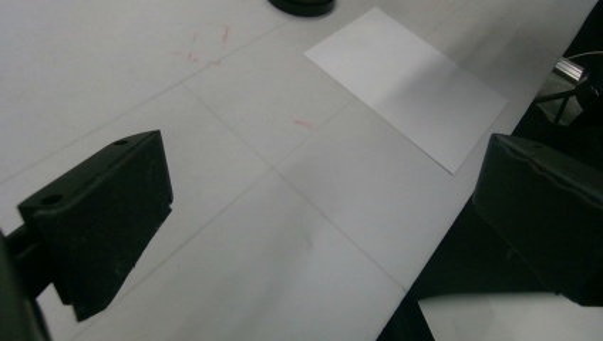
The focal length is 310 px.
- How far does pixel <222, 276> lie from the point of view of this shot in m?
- 0.163 metres
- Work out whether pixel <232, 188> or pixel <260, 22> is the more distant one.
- Pixel <260, 22>
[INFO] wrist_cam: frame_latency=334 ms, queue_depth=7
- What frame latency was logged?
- The logged frame latency was 334 ms.
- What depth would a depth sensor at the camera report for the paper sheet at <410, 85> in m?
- 0.253 metres
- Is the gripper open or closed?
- The gripper is open, with its two fingers far apart.
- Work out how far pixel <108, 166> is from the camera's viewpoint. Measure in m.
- 0.064 metres
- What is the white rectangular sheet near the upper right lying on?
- The pale tabletop with grid lines
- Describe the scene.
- A pale tabletop marked with thin grid lines and a few reddish marks is seen between two dark gripper fingers. A blank white sheet lies toward the upper right, and part of a round black object shows at the top edge. Beyond the table's edge the area is mostly dark, with another pale sheet-like surface at the bottom right.
